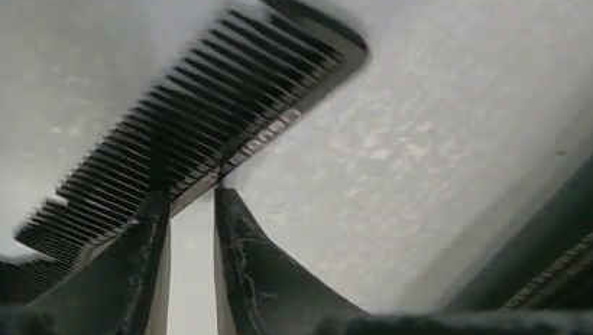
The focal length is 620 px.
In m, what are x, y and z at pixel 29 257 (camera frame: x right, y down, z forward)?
(-0.075, 0.026, 0.169)

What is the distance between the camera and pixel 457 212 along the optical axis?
171 millimetres

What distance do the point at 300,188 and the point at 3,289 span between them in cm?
9.9

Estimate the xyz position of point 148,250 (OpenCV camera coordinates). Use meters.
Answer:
(-0.024, 0.013, 0.100)

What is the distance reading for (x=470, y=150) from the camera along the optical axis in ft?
0.49

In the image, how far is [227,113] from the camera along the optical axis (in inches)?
5.08

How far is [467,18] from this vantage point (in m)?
0.12

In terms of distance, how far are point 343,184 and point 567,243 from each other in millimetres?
73

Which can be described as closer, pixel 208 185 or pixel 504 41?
pixel 504 41

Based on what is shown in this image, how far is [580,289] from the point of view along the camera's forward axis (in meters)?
0.17

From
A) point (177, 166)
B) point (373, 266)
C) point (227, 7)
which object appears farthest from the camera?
point (373, 266)

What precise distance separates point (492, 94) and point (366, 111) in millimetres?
25

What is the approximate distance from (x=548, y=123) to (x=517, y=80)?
0.02m

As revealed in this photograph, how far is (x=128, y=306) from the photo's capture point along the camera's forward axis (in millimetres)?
77

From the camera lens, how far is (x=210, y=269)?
18.3cm

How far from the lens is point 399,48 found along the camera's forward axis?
12.0cm

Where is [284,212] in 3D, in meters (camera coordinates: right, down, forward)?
(-0.004, 0.011, 0.162)

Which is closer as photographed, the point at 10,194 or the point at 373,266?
the point at 10,194

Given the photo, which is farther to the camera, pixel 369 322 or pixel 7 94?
pixel 7 94

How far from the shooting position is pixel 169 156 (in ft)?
0.45

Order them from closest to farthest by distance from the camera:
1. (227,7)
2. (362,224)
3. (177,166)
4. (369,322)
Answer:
(369,322) → (227,7) → (177,166) → (362,224)

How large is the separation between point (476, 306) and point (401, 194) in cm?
7.9

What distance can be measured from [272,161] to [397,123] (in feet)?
0.09
